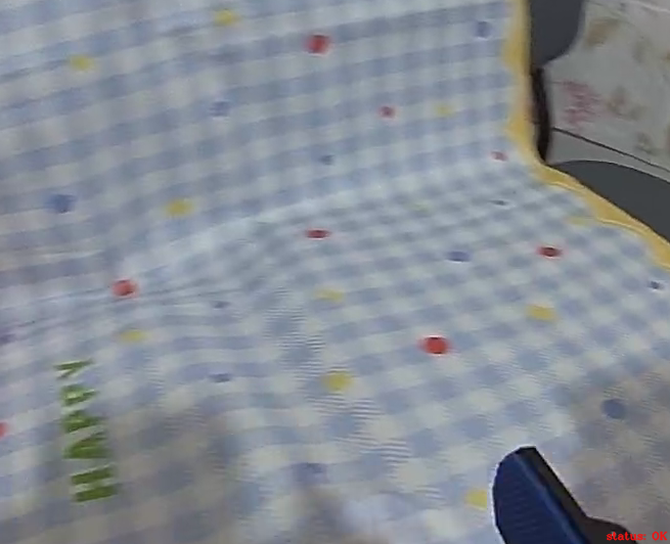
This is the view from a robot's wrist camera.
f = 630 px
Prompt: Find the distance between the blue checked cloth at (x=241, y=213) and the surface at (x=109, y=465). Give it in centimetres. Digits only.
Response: 24.9

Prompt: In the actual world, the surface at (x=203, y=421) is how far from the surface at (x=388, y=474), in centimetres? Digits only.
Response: 9.8

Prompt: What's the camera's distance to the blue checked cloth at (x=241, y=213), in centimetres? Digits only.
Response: 49.1

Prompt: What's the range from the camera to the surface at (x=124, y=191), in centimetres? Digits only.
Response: 42.3

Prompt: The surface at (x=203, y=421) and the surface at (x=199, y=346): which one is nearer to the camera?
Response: surface at (x=203, y=421)

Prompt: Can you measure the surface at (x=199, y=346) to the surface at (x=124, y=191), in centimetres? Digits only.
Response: 13.6

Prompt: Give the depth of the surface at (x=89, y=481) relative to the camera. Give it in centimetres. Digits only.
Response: 28.6

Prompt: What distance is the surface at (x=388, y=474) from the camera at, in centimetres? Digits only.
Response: 27.9

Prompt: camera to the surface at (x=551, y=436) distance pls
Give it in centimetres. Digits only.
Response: 30.6

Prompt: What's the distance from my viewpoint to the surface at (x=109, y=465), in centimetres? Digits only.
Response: 29.2

